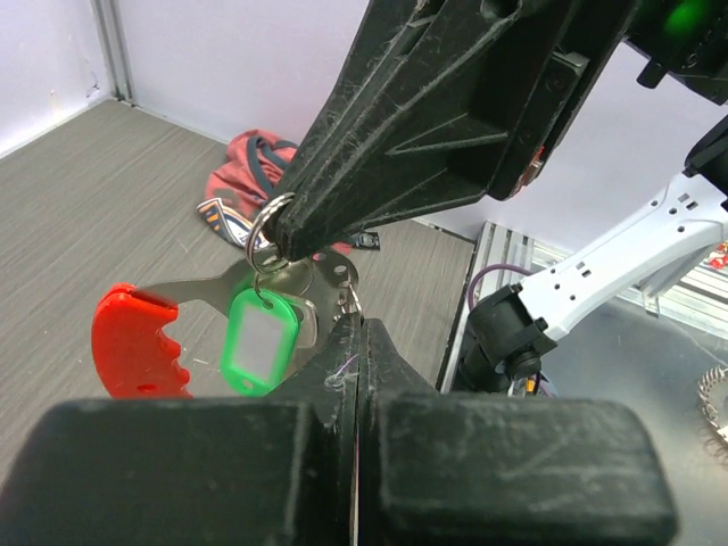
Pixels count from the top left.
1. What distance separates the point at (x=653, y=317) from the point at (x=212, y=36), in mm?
Measured point to point, the point at (x=653, y=317) and the point at (x=212, y=36) are 846 millimetres apart.
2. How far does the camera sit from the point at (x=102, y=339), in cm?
In this image, the depth of the point at (x=102, y=339) is roughly 15.5 centimetres.
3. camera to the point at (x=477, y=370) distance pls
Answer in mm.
The point at (x=477, y=370) is at a depth of 526 millimetres.
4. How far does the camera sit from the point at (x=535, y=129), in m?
The point at (x=535, y=129) lies at roughly 0.138 metres from the camera.
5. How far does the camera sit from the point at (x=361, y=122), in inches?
The point at (x=361, y=122) has a depth from the camera of 4.3 inches.
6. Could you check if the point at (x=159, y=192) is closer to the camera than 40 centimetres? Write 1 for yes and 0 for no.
0
